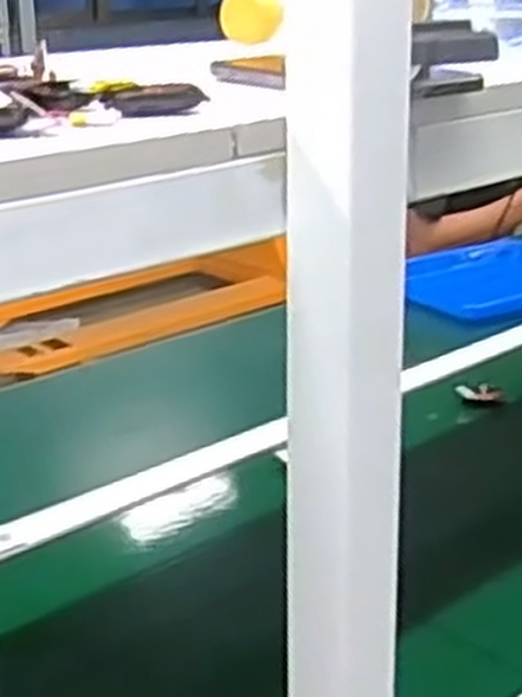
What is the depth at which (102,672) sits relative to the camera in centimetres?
96.6

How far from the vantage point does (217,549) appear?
97.2 centimetres

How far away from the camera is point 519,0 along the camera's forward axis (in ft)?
2.34

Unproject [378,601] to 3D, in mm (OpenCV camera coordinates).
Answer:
(58, 125, 555)

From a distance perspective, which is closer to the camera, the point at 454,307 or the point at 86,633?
the point at 86,633

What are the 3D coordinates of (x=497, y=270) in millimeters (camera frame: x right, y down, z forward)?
(358, -120, 1667)

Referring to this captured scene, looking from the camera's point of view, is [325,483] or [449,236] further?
[449,236]

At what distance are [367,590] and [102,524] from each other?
0.46 metres

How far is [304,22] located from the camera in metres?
0.46

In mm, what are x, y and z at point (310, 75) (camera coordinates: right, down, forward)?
(22, -119, 468)

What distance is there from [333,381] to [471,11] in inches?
12.59

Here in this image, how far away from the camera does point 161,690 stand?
977mm

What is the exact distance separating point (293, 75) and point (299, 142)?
0.097ft

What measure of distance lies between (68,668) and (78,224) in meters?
0.64

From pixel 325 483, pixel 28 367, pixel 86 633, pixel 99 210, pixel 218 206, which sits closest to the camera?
pixel 99 210

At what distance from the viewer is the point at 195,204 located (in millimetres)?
458

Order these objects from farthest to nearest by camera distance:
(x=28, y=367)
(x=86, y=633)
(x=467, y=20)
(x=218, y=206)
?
1. (x=28, y=367)
2. (x=86, y=633)
3. (x=467, y=20)
4. (x=218, y=206)

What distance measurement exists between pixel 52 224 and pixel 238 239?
0.334 ft

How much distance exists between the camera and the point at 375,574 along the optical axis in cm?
54.8

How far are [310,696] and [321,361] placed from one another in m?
0.18

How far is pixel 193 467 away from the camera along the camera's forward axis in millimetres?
967

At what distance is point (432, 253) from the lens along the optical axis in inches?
70.35
